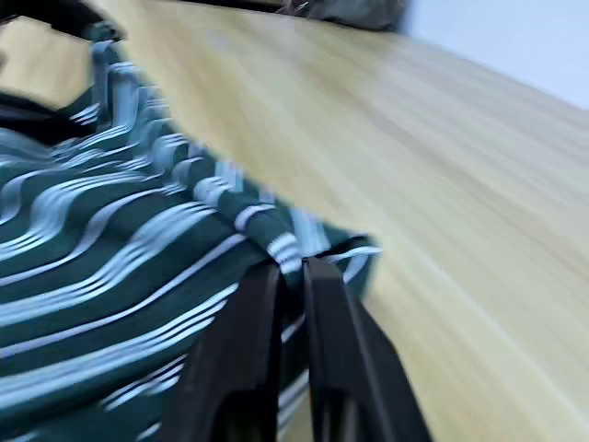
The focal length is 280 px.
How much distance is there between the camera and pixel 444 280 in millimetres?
168

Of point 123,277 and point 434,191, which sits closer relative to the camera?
point 123,277

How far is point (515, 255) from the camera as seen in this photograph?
0.20m

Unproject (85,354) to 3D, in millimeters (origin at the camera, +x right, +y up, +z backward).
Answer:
(-77, -42, -103)

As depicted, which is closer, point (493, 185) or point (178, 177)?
point (178, 177)

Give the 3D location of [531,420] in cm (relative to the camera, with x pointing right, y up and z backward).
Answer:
(10.3, -7.8, -11.8)

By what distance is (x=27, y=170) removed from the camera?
0.15m

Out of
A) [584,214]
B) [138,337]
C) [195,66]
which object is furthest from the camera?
[195,66]

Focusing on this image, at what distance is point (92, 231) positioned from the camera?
0.439ft

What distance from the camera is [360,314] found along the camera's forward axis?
0.07 meters

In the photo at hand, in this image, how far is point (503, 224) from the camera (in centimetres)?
22.1

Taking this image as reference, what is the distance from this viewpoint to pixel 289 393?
4.01 inches

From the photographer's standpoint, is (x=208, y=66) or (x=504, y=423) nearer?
(x=504, y=423)

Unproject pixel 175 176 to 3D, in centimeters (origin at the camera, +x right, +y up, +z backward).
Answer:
(-7.3, 3.8, -17.1)

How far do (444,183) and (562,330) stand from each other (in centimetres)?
14.2

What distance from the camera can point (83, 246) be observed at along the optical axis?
0.427 feet

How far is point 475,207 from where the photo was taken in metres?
0.23

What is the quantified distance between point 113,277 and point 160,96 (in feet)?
0.78

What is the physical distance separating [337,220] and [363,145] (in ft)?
0.42

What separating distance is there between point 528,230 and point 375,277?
0.506 feet

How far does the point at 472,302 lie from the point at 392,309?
0.05 m

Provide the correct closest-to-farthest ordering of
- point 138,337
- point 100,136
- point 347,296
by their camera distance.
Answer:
point 347,296
point 138,337
point 100,136

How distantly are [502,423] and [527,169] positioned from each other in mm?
298
